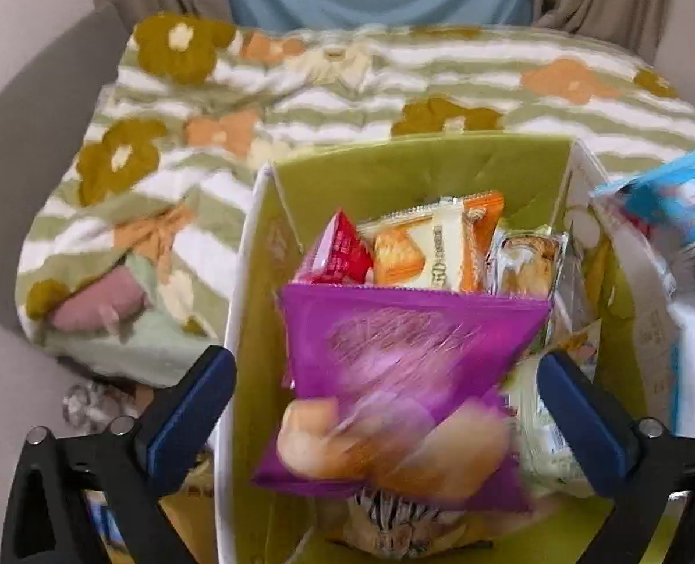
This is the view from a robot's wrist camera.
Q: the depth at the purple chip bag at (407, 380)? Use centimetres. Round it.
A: 14 cm
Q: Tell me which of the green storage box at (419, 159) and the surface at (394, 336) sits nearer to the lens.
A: the surface at (394, 336)
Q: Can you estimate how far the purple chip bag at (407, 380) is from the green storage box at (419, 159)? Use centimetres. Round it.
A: 18 cm
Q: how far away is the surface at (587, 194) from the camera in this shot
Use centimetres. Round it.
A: 23 cm
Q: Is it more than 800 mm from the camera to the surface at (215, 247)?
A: nope
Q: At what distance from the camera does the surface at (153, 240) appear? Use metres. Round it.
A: 0.61 m
